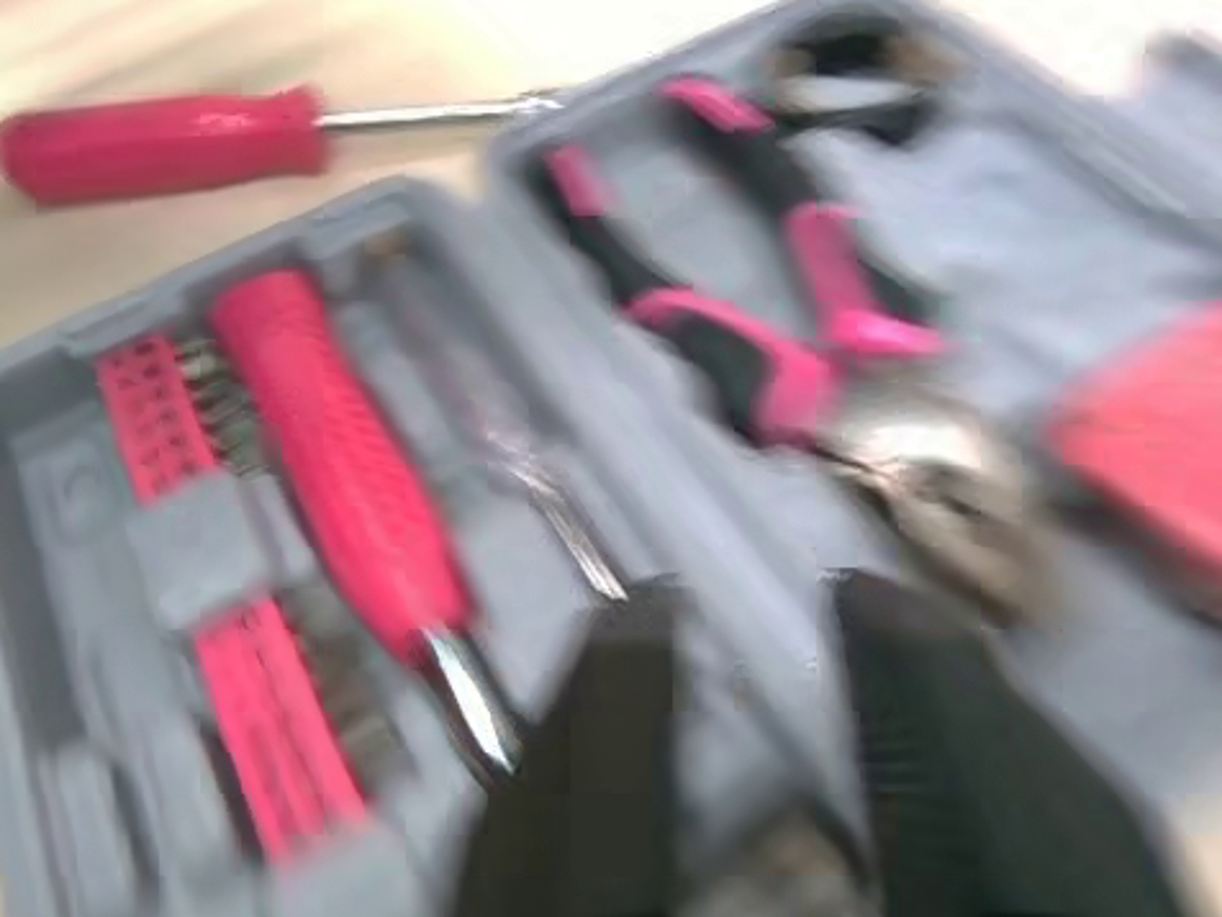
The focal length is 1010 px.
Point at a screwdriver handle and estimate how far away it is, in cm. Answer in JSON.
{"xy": [180, 145], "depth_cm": 26.6}
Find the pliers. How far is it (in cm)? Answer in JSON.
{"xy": [848, 396], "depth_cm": 18.9}
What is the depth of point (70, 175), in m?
0.269
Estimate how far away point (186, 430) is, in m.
0.202
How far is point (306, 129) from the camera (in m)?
0.265
